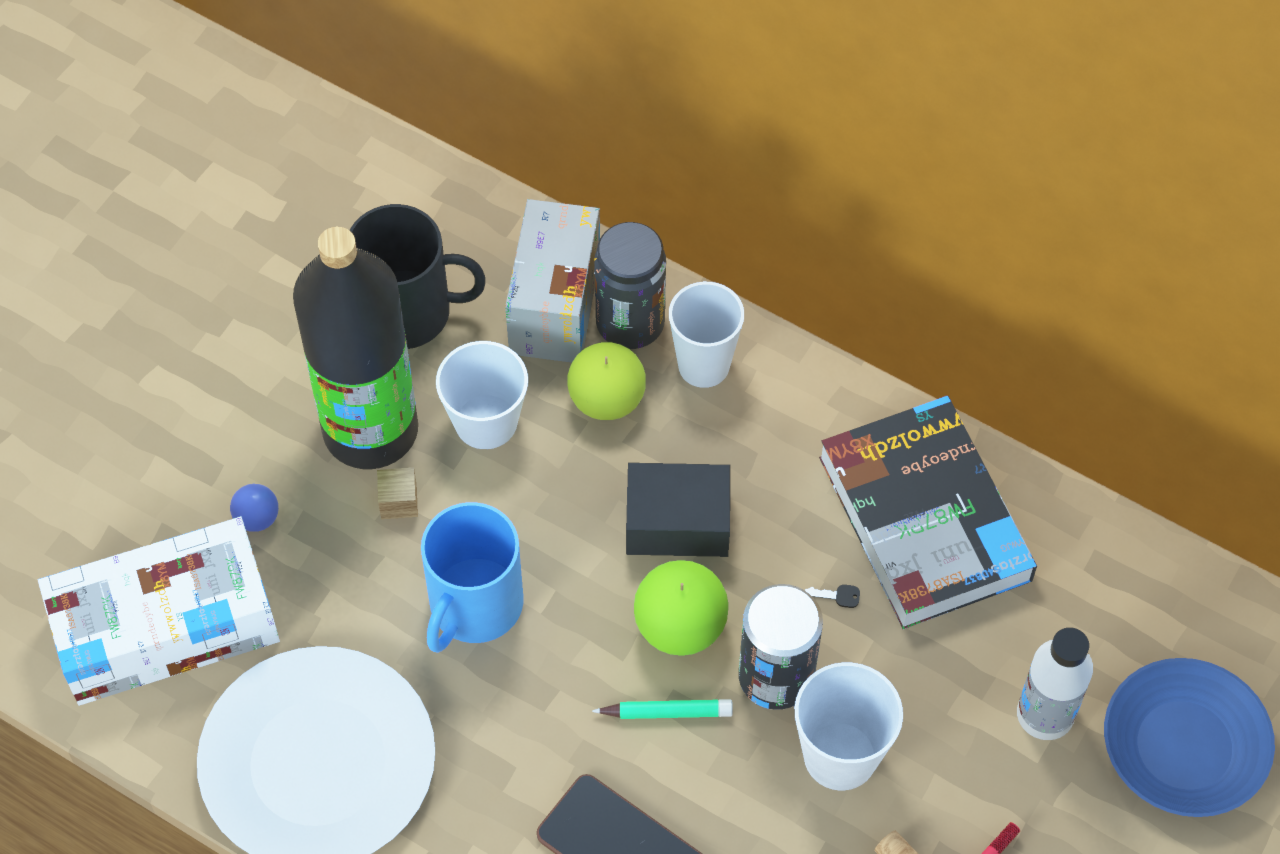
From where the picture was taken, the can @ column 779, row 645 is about 2.14 meters away.
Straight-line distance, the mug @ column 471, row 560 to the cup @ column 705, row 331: 0.31 meters.
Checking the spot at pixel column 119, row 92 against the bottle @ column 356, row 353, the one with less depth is the bottle @ column 356, row 353.
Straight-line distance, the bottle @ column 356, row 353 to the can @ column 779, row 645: 0.43 meters.
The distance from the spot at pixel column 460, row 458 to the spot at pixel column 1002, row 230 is 0.54 meters.
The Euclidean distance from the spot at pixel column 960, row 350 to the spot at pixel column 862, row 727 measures 0.53 meters.
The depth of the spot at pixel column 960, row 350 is 2.62 meters.
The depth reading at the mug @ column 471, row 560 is 2.31 meters.
